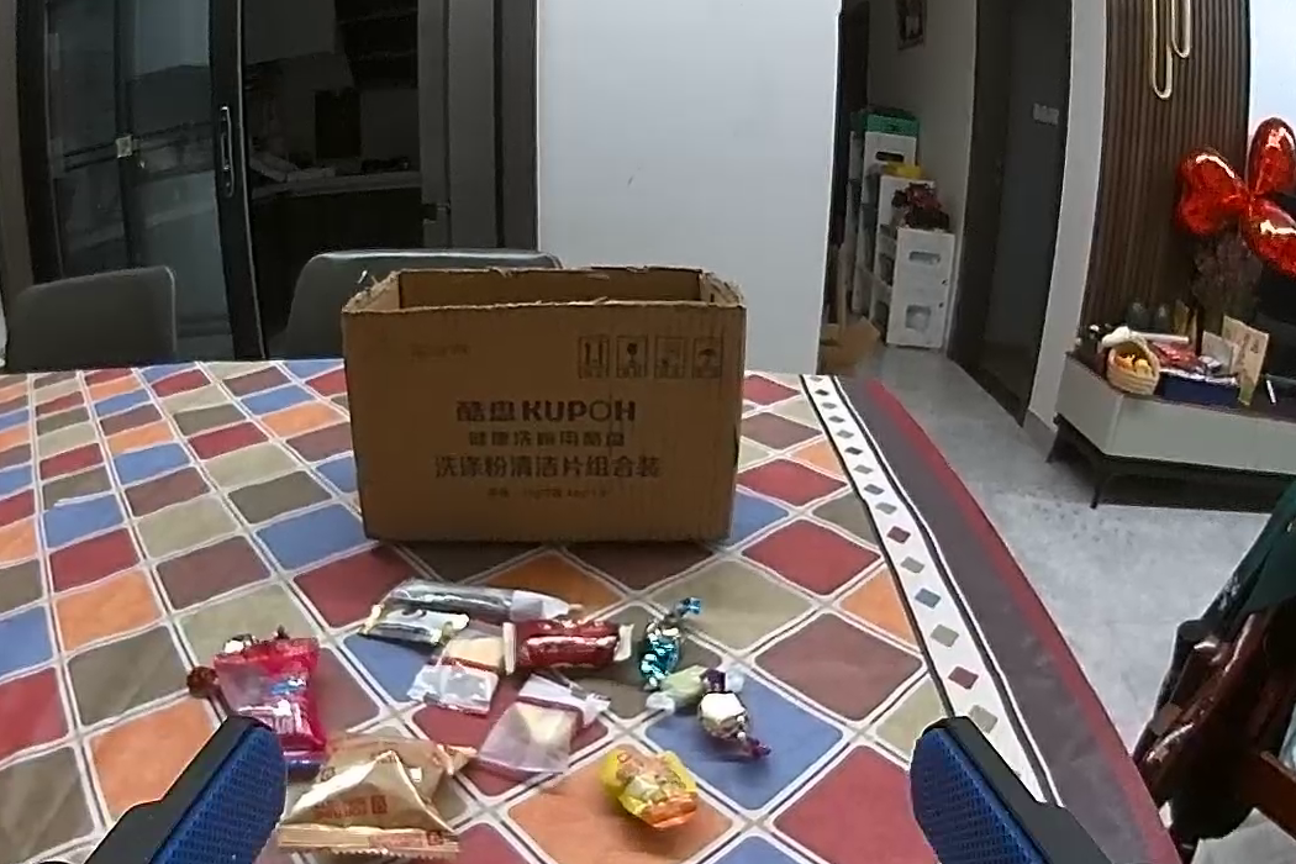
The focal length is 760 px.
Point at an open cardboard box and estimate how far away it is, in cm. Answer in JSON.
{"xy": [543, 410], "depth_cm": 43.2}
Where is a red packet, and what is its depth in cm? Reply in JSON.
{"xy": [272, 694], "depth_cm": 32.0}
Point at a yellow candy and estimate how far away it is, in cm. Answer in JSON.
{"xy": [651, 786], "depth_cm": 28.4}
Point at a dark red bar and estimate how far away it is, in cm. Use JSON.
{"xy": [568, 644], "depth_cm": 36.7}
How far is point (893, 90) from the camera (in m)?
3.85
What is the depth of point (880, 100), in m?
4.05
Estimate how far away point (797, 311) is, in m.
1.53
